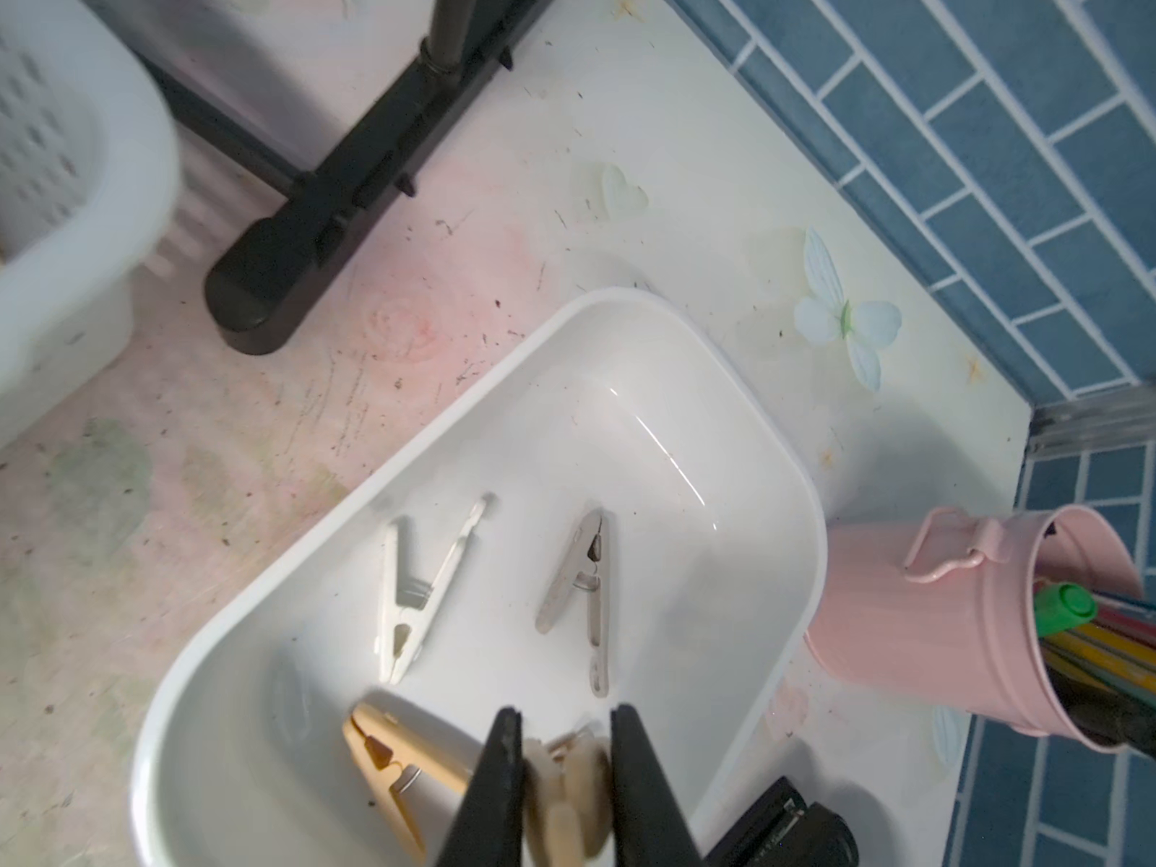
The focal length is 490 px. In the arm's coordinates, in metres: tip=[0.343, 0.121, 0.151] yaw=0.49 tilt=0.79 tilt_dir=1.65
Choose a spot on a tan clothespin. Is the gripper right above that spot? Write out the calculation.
Tan clothespin: pixel (568, 795)
Where the gripper would land: (559, 727)
Error right in the picture: about -0.003 m
Error up in the picture: about -0.006 m
Picture right, in the arm's axes = (cos(yaw), sin(yaw)) = (cos(0.49), sin(0.49)) = (0.882, 0.471)
Picture up, in the arm's axes = (-sin(yaw), cos(yaw)) = (-0.471, 0.882)
Move = error right * picture right + error up * picture up = -0.003 * (0.882, 0.471) + (-0.006) * (-0.471, 0.882) = (0.000, -0.007) m
Target = tip + move = (0.343, 0.121) + (0.000, -0.007) = (0.343, 0.114) m
Length of the move = sqrt(0.000^2 + (-0.007)^2) = 0.007 m
Lined up (within 0.02 m)? 0.007 < 0.02, so yes
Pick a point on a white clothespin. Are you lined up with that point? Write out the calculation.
White clothespin: pixel (414, 615)
Where the gripper would land: (559, 727)
Error right in the picture: about -0.016 m
Error up in the picture: about 0.013 m
Picture right, in the arm's axes = (cos(yaw), sin(yaw)) = (cos(0.49), sin(0.49)) = (0.882, 0.471)
Picture up, in the arm's axes = (-sin(yaw), cos(yaw)) = (-0.471, 0.882)
Move = error right * picture right + error up * picture up = -0.016 * (0.882, 0.471) + 0.013 * (-0.471, 0.882) = (-0.020, 0.004) m
Target = tip + move = (0.343, 0.121) + (-0.020, 0.004) = (0.323, 0.125) m
Length of the move = sqrt((-0.020)^2 + 0.004^2) = 0.02040 m
Lined up (within 0.02 m)? 0.02040 >= 0.02, so no
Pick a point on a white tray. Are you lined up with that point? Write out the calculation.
White tray: pixel (606, 337)
Where the gripper would land: (559, 727)
Error right in the picture: about 0.060 m
Error up in the picture: about 0.130 m
Picture right, in the arm's axes = (cos(yaw), sin(yaw)) = (cos(0.49), sin(0.49)) = (0.882, 0.471)
Picture up, in the arm's axes = (-sin(yaw), cos(yaw)) = (-0.471, 0.882)
Move = error right * picture right + error up * picture up = 0.060 * (0.882, 0.471) + 0.130 * (-0.471, 0.882) = (-0.008, 0.143) m
Target = tip + move = (0.343, 0.121) + (-0.008, 0.143) = (0.335, 0.264) m
Length of the move = sqrt((-0.008)^2 + 0.143^2) = 0.143 m
Lined up (within 0.02 m)? 0.143 >= 0.02, so no
